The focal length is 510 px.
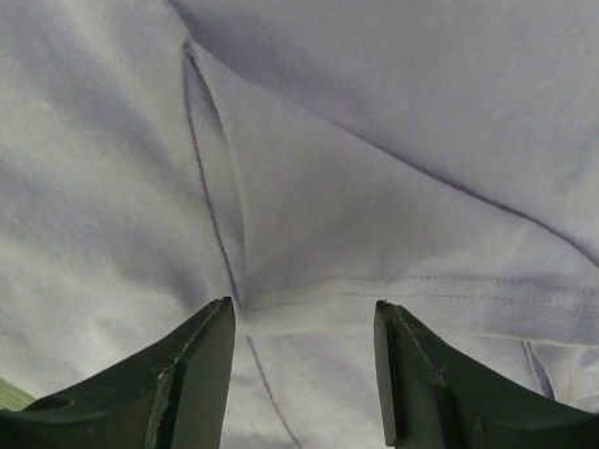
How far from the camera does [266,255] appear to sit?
0.530ft

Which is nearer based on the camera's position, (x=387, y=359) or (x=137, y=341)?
(x=387, y=359)

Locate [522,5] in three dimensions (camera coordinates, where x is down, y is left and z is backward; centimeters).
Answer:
(-6.0, -6.1, -14.0)

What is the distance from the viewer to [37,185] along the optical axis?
0.142m

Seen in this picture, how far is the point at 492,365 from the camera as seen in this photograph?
8.04 inches

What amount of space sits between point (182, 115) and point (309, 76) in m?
0.036

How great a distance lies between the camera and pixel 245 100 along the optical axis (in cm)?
13.9

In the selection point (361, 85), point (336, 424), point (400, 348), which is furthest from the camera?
point (336, 424)

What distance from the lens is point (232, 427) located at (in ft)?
0.650

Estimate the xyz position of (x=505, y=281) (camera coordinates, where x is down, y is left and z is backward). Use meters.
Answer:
(0.021, -0.076, -0.185)

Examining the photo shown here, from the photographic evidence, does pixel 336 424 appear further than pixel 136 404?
Yes

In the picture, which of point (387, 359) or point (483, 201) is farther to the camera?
point (483, 201)

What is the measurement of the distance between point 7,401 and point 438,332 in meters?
0.157

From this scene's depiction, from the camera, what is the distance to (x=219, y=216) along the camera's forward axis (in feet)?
0.510

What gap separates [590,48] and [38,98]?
0.153 m

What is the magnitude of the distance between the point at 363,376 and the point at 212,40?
132 mm

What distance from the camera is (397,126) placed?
0.495 feet

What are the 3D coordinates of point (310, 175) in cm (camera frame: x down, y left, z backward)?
(-1.5, -0.3, -15.3)

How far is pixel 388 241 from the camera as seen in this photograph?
0.554 feet

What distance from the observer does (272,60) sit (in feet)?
0.450

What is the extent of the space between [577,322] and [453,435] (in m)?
0.153

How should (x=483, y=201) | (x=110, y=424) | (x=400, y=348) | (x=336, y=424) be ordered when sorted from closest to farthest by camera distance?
(x=110, y=424)
(x=400, y=348)
(x=483, y=201)
(x=336, y=424)

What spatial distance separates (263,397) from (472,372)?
120 mm
